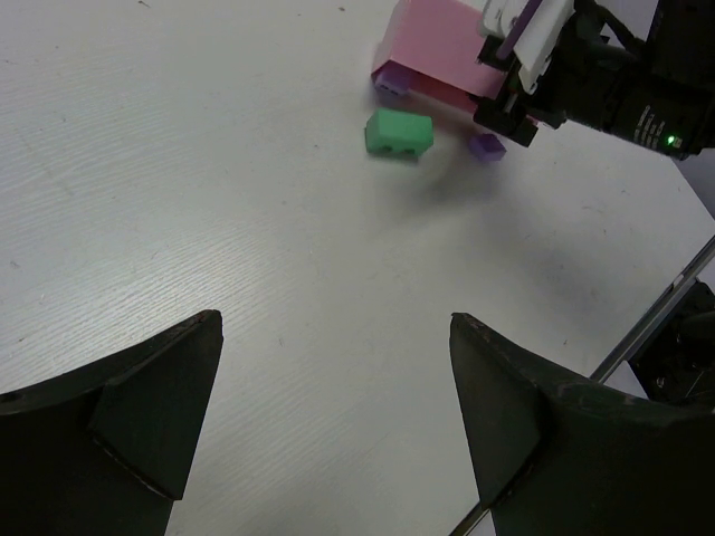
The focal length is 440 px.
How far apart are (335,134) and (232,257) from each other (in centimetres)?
16.4

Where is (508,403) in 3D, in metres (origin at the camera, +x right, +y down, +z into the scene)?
(0.034, 0.028, 0.093)

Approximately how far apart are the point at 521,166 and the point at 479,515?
14.66 inches

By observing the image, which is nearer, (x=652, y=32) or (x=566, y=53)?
(x=652, y=32)

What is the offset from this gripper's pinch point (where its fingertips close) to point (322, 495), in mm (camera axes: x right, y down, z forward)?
(-14, 148, 173)

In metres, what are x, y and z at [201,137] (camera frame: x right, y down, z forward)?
(-0.126, -0.115, 0.373)

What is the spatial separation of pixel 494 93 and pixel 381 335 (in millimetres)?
257

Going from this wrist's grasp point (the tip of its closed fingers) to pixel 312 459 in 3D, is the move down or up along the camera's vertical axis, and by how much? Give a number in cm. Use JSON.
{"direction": "down", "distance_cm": 12.4}

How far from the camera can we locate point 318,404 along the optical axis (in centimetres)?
34.2

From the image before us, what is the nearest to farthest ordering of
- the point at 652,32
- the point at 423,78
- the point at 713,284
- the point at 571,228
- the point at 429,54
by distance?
1. the point at 652,32
2. the point at 429,54
3. the point at 423,78
4. the point at 571,228
5. the point at 713,284

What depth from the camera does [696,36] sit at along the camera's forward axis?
0.817ft

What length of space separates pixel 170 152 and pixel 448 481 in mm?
357

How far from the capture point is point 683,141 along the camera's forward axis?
11.46 inches

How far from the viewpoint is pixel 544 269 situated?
1.567ft

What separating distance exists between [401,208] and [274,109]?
152 mm

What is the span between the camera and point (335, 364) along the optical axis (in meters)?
0.357

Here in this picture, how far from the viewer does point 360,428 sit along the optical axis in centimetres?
34.8

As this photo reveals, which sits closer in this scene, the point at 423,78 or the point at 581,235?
the point at 423,78

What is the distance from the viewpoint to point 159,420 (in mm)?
103

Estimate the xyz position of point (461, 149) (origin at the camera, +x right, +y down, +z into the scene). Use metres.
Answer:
(0.125, -0.137, 0.486)

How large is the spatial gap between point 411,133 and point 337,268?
154 millimetres

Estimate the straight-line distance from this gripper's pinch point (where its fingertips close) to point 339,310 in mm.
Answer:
223

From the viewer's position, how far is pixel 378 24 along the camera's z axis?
0.498 meters

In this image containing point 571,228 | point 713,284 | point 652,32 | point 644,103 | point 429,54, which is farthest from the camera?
point 713,284

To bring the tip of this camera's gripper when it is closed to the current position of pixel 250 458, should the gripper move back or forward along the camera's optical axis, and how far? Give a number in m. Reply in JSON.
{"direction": "forward", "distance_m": 0.163}

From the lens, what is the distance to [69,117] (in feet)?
1.104

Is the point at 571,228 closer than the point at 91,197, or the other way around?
the point at 91,197
